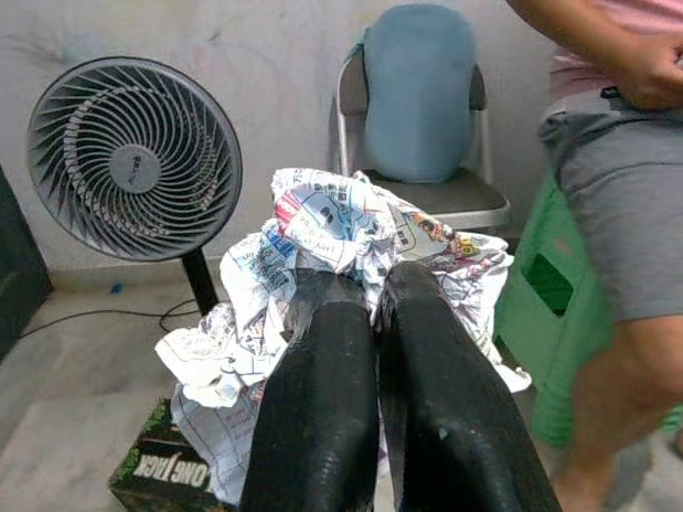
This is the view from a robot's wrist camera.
Q: Out of the crumpled printed newspaper wad @ (338, 240) and pixel (235, 39), which one is the farther away?
A: pixel (235, 39)
Q: Is the distance from the camera to pixel (134, 204) greater than the distance to pixel (540, 251)? Write 1 for yes and 0 for no.
A: 0
Q: Of the two, pixel (487, 249) and pixel (639, 428), which one is farther back?
A: pixel (639, 428)
Q: Find the depth of pixel (129, 472).
A: ~77.8 cm
Q: please estimate depth for pixel (593, 119)
A: ~66.5 cm
